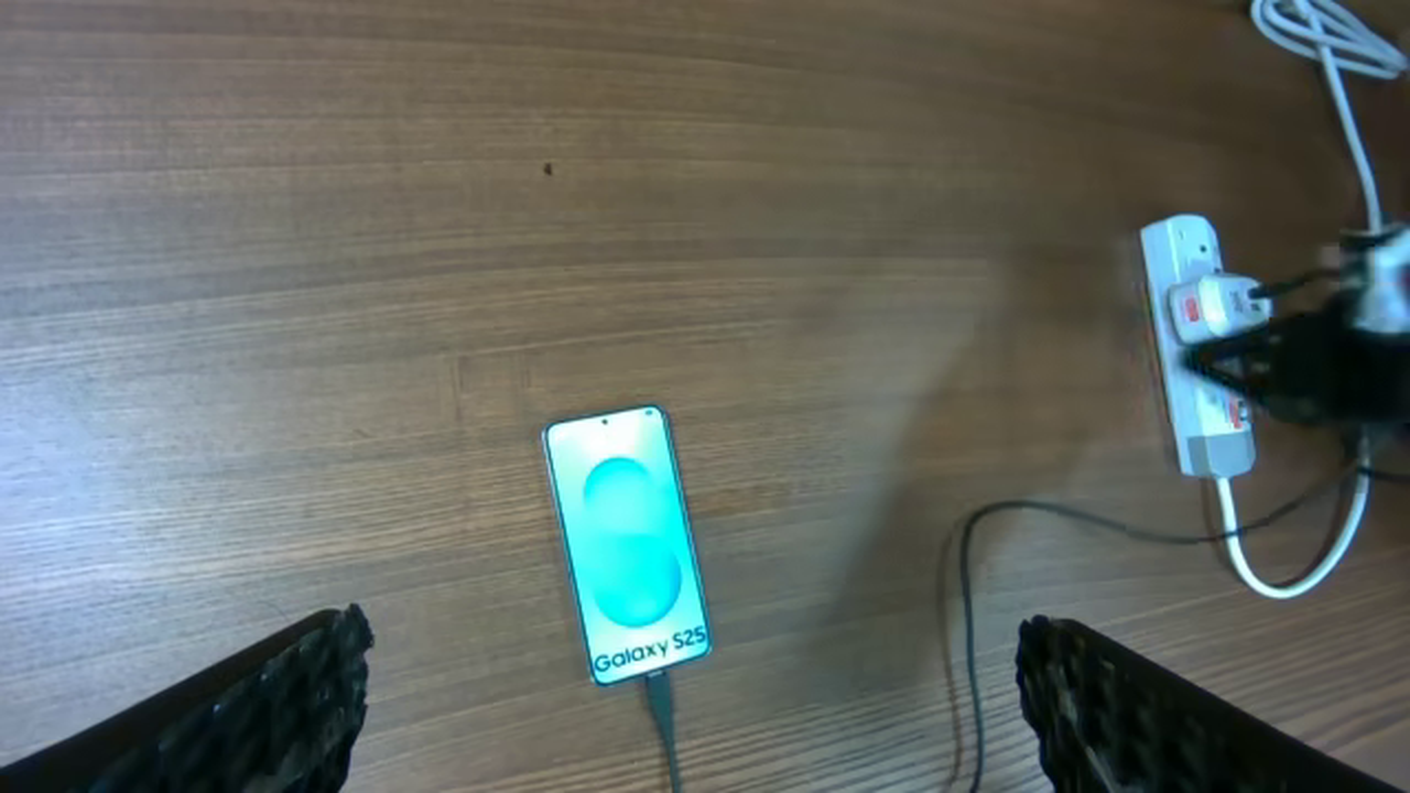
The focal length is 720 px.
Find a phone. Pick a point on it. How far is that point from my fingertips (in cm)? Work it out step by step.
Where the fingertips would meet: at (699, 651), depth ≈ 9.5 cm
Phone: at (613, 476), depth ≈ 40.0 cm
Ahead = object depth - fingertip depth = 40.0 - 9.5 = 30.5 cm
Right of the fingertips ≈ -5.1 cm
Down from the fingertips ≈ 1.0 cm
Straight-line distance = √(ahead² + right² + down²) = √(30.5² + (-5.1)² + 1.0²) = 30.9 cm
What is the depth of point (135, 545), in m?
0.328
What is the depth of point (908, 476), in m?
0.470
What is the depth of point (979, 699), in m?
0.466
